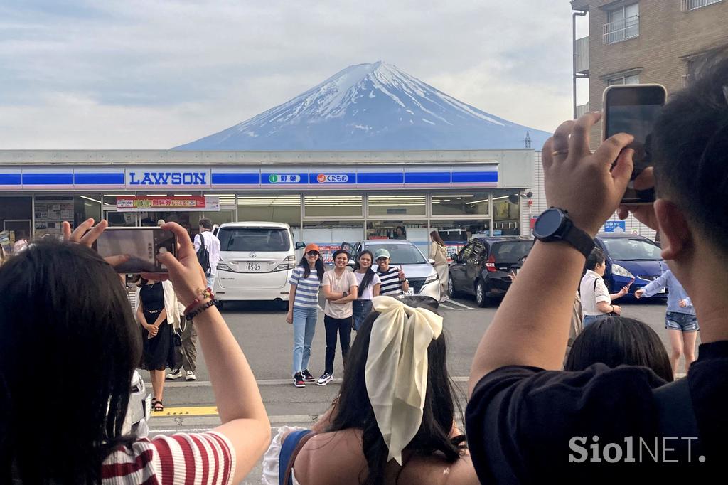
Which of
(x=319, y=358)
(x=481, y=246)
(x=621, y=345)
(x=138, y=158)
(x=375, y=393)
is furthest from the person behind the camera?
(x=138, y=158)

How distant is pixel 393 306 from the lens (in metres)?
2.17

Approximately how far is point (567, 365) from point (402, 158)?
19.1m

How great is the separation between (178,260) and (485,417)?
1114 mm

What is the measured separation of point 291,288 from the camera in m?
8.38

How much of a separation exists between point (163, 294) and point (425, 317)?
5.48m

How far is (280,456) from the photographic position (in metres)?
2.08

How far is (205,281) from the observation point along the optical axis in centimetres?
185

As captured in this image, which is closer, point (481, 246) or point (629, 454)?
point (629, 454)

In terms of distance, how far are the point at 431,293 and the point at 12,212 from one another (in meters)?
17.2

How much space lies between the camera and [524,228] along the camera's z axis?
22094 millimetres

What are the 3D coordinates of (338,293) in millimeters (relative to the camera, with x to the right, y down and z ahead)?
(-328, 660, 7957)

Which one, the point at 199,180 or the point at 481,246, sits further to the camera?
the point at 199,180

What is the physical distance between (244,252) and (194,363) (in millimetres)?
5206

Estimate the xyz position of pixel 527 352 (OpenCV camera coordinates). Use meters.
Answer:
(0.29, 0.19, 1.08)

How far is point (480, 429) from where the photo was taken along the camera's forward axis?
3.43 feet

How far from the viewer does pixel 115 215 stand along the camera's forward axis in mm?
21609

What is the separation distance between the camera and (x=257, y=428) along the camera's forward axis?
159 centimetres

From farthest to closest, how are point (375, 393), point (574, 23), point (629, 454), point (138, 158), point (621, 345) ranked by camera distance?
point (574, 23) > point (138, 158) > point (621, 345) > point (375, 393) > point (629, 454)

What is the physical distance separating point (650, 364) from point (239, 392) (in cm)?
188

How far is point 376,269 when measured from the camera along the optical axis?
351 inches

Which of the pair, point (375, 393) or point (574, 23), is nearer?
point (375, 393)

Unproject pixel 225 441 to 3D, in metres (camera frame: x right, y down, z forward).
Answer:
(-0.33, 0.48, 1.46)
